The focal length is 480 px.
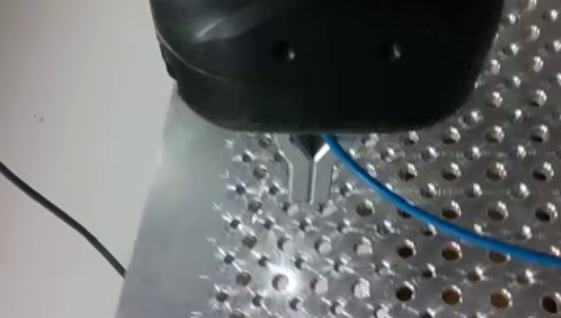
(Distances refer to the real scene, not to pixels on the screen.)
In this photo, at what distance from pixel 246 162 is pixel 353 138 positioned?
6.2cm

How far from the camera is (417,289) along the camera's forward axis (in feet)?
0.72

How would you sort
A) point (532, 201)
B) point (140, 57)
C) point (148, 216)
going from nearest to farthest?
point (532, 201)
point (148, 216)
point (140, 57)

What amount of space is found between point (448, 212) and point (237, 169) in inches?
4.55

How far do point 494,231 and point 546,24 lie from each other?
0.12 metres

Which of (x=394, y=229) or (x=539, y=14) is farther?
(x=539, y=14)

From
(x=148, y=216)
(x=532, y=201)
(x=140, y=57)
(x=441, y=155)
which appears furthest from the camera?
(x=140, y=57)

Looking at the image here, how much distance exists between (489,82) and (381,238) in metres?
0.10

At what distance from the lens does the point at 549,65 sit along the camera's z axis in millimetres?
243

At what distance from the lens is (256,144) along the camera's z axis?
277mm

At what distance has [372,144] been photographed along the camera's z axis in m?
0.25

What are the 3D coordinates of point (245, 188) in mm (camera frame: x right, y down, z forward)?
(-20, 17, 267)

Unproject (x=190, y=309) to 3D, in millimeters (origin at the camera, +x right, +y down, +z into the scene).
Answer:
(-47, 78, 247)

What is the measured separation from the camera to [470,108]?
9.69 inches

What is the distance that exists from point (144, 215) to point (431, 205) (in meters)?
0.16

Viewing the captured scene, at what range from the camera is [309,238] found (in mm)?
244

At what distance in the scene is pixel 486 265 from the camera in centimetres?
21.5

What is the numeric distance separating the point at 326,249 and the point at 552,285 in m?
0.10

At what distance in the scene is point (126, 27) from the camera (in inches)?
14.23

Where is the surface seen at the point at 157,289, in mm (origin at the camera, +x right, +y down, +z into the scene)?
(-67, 71, 257)

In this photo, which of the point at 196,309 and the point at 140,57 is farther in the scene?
the point at 140,57

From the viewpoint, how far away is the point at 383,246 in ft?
0.76

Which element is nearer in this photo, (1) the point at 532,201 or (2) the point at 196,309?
(1) the point at 532,201
